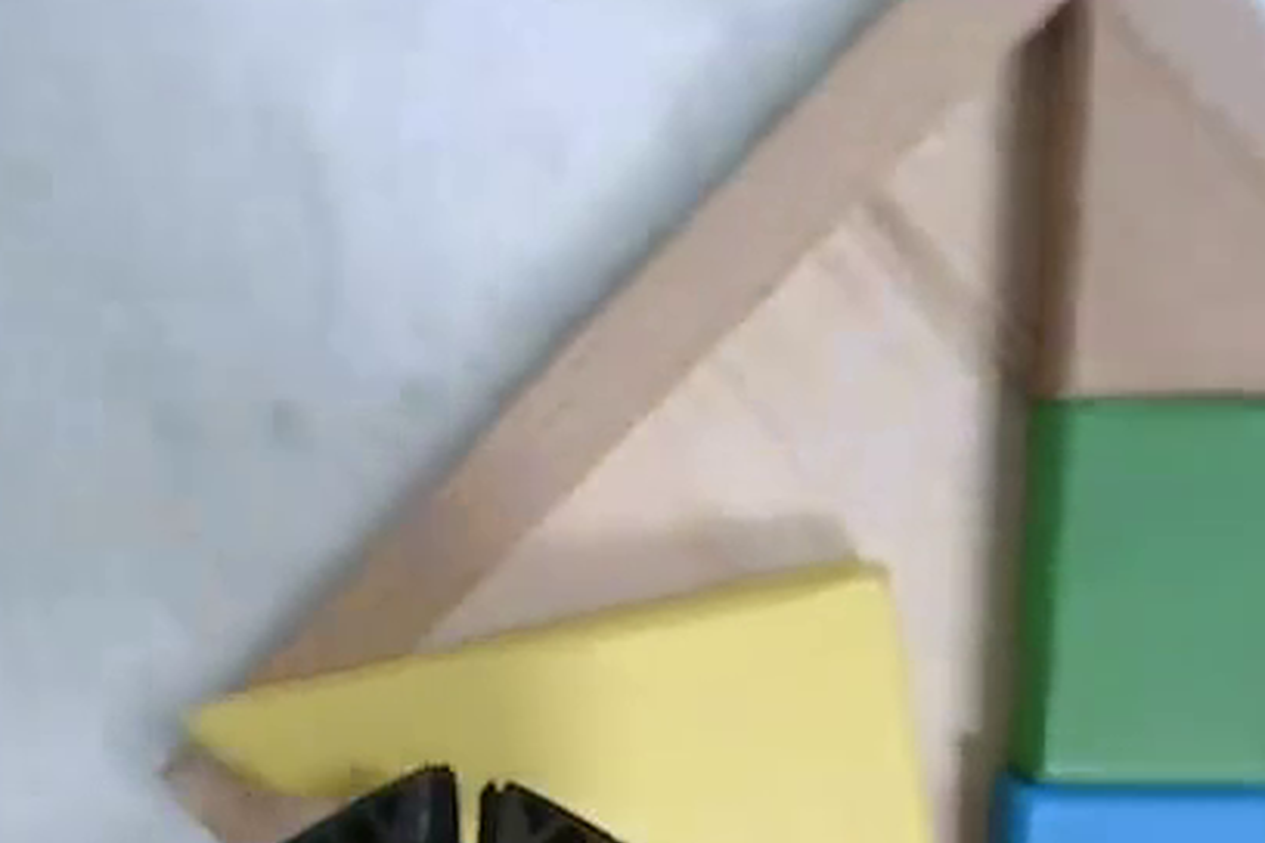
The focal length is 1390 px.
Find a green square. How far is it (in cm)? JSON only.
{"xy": [1226, 553], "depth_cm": 13.5}
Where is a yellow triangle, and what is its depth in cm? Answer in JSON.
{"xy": [730, 729], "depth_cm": 13.9}
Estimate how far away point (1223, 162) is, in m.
0.129
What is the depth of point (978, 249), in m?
0.132
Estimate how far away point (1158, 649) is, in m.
0.137
